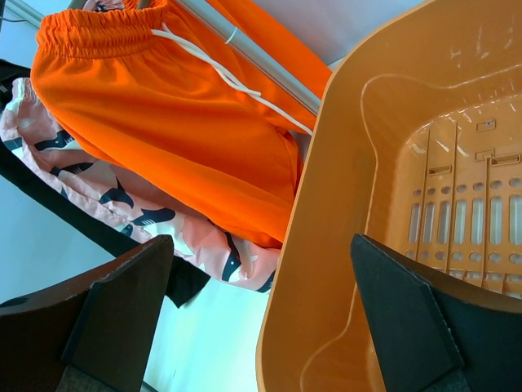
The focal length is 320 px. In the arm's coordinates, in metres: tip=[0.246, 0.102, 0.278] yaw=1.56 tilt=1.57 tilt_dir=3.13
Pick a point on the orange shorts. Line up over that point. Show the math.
Orange shorts: pixel (148, 108)
Where the gripper would land: (461, 347)
Error right in the picture ~ -0.148 m
Error up in the picture ~ 0.228 m
Picture right, in the arm's axes = (cos(yaw), sin(yaw)) = (cos(1.56), sin(1.56)) = (0.011, 1.000)
Picture up, in the arm's axes = (-sin(yaw), cos(yaw)) = (-1.000, 0.011)
Move = error right * picture right + error up * picture up = -0.148 * (0.011, 1.000) + 0.228 * (-1.000, 0.011) = (-0.230, -0.145) m
Goal = tip + move = (0.246, 0.102) + (-0.230, -0.145) = (0.016, -0.043) m
Distance to move = sqrt((-0.230)**2 + (-0.145)**2) = 0.272 m
Lined up before moving (within 0.02 m)? 0.272 >= 0.02, so no
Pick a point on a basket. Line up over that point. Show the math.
Basket: pixel (413, 167)
Where the gripper would land: (461, 347)
Error right in the picture ~ 0.026 m (as if seen from straight overhead; perspective puts the point's pixel left of the landing spot)
Error up in the picture ~ 0.204 m
Picture right, in the arm's axes = (cos(yaw), sin(yaw)) = (cos(1.56), sin(1.56)) = (0.011, 1.000)
Picture up, in the arm's axes = (-sin(yaw), cos(yaw)) = (-1.000, 0.011)
Move = error right * picture right + error up * picture up = 0.026 * (0.011, 1.000) + 0.204 * (-1.000, 0.011) = (-0.204, 0.028) m
Goal = tip + move = (0.246, 0.102) + (-0.204, 0.028) = (0.042, 0.130) m
Distance to move = sqrt((-0.204)**2 + 0.028**2) = 0.206 m
Lined up before moving (within 0.02 m)? 0.206 >= 0.02, so no
